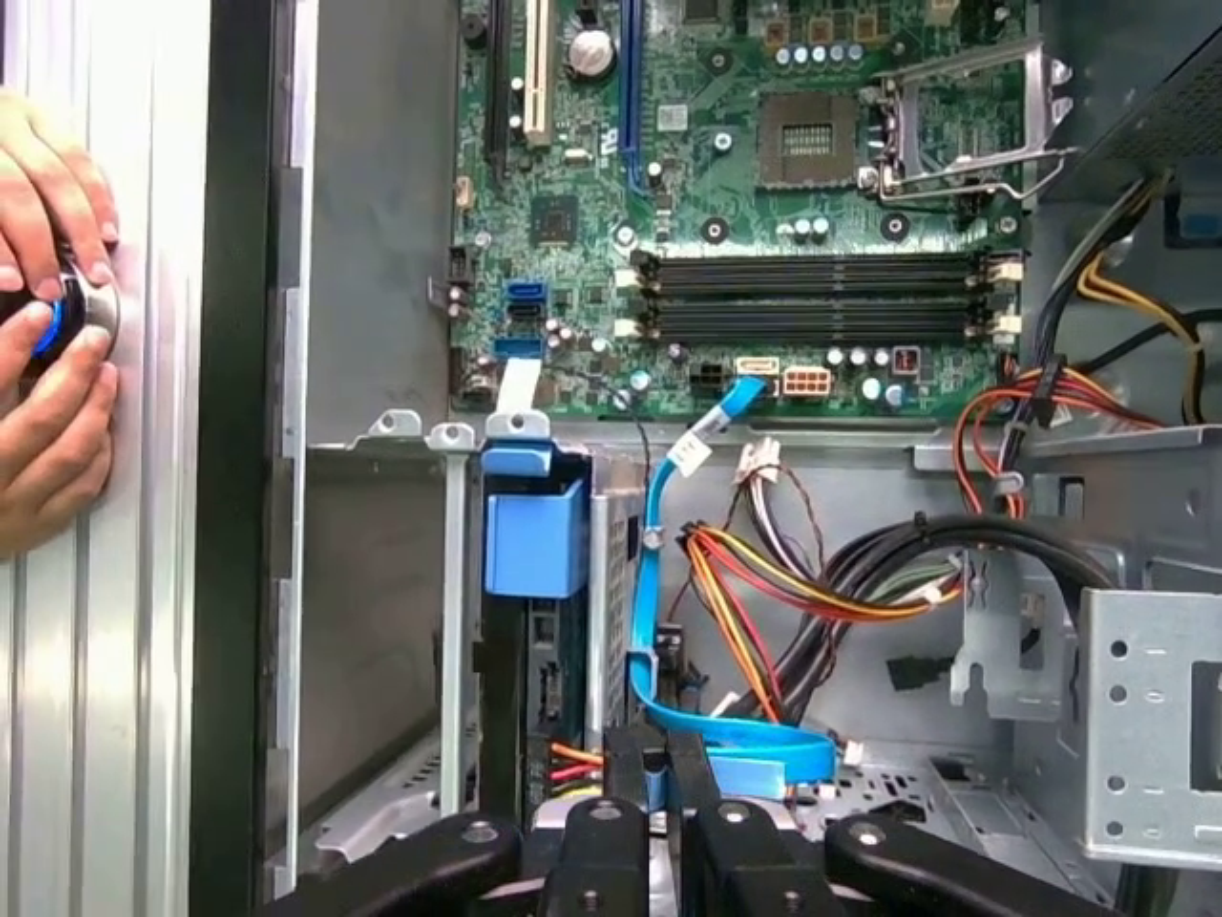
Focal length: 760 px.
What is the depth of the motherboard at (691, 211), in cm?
32.7
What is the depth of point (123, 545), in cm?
39.8
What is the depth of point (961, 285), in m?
0.302
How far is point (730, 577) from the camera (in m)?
0.333
